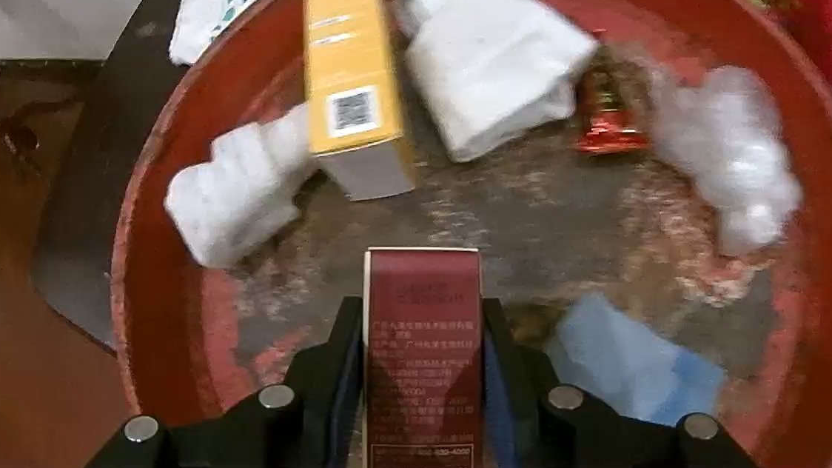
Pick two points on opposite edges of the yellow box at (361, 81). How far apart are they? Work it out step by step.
Actual size ≈ 3.3 cm
Edges: (304, 91), (396, 75)
Apparent size = √((396 - 304)² + (91 - 75)²) = 93 px
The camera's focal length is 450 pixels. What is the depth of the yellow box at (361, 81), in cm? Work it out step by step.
Depth = focal length · actual size / apparent size = 450 · 3.3 / 93 = 16.0 cm
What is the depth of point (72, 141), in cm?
43.0
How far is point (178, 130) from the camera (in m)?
0.182
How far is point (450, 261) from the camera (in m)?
0.107
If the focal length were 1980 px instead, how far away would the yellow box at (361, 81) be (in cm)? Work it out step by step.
Depth = focal length · actual size / apparent size = 1980 · 3.3 / 93 = 70.3 cm
